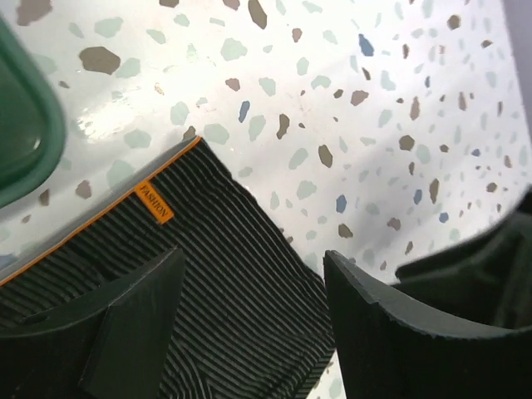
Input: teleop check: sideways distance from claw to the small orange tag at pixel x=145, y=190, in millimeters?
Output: left by 70 millimeters
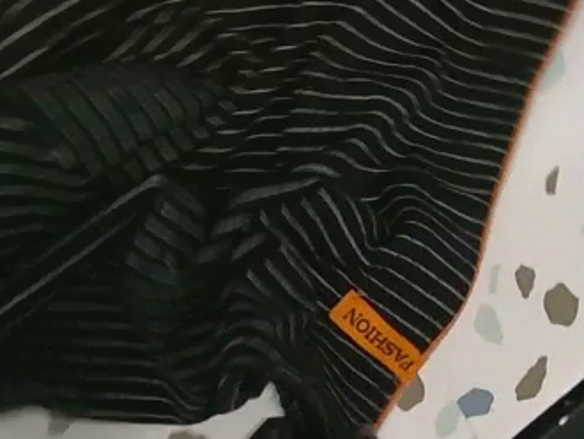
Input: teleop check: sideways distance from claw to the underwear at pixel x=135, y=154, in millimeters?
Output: left by 47 millimeters
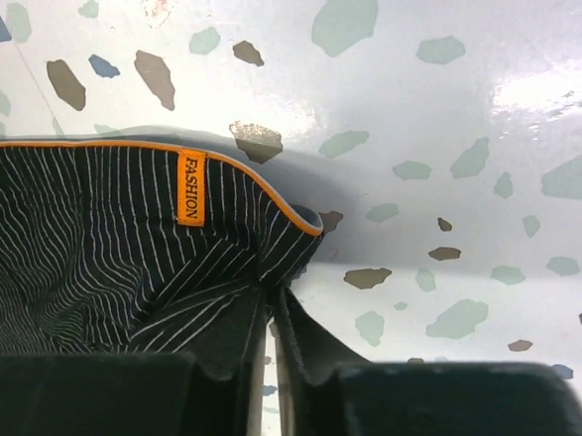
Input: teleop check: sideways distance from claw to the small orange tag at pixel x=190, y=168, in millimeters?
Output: left by 28 millimeters
